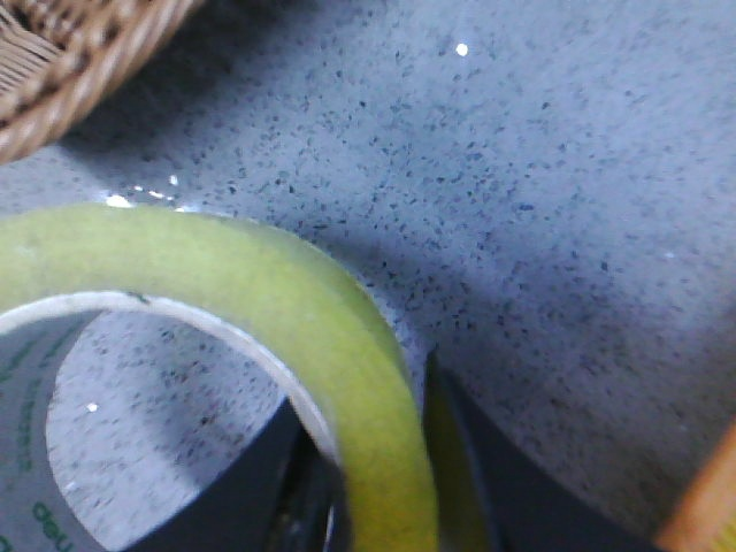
Report the depth value at pixel 237,527. (Unit: millimeters)
=> 66 millimeters
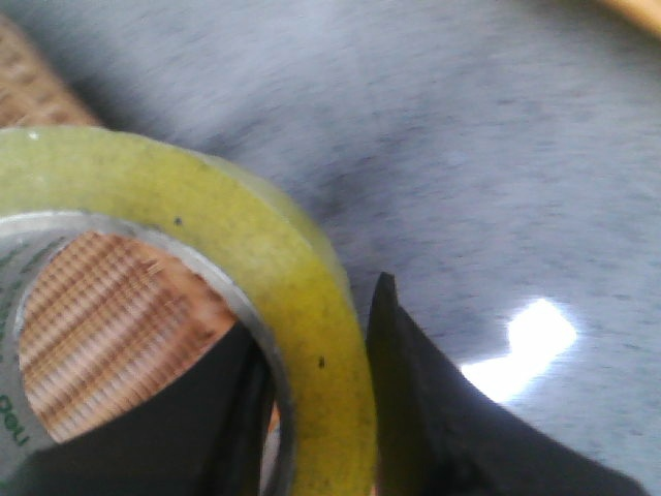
Report the depth value at pixel 381,49. (Unit: millimeters)
=> 261 millimeters
